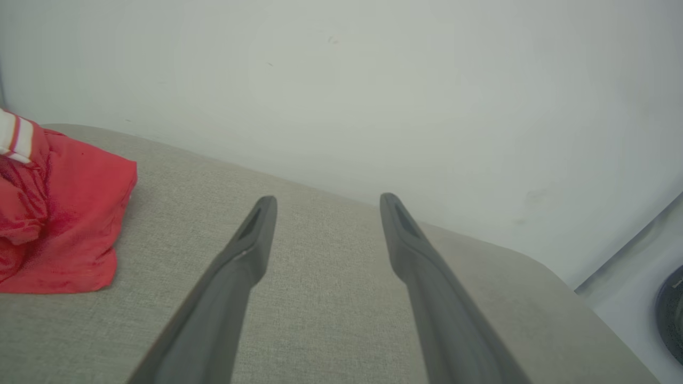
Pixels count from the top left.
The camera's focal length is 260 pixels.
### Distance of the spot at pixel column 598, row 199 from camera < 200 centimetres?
yes

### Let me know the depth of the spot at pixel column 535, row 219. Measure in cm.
The z-distance from the camera to the spot at pixel column 535, row 219 is 81.7 centimetres.

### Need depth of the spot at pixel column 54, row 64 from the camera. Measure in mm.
Looking through the camera, the spot at pixel column 54, row 64 is about 510 millimetres away.

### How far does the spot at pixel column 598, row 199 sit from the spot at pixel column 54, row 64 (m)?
The distance of the spot at pixel column 54, row 64 from the spot at pixel column 598, row 199 is about 1.498 metres.

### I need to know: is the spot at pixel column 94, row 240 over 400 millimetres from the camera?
no

